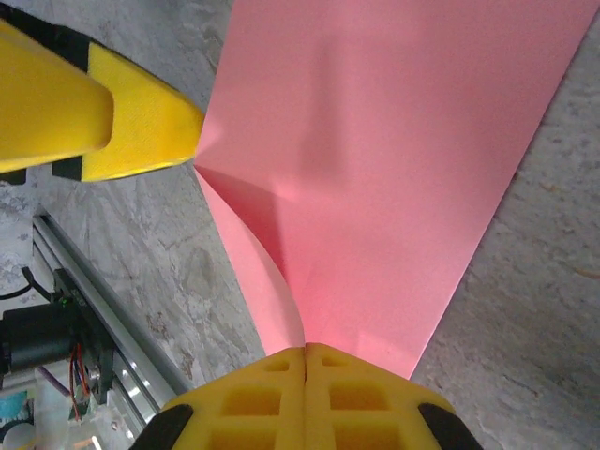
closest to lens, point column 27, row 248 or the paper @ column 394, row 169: the paper @ column 394, row 169
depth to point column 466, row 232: 99 millimeters
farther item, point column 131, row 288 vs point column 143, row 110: point column 131, row 288
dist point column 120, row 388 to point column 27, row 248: 434 millimeters
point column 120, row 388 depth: 327 millimeters
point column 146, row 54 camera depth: 243 millimeters
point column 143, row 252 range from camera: 265 millimeters
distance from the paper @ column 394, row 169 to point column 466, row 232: 28 millimeters
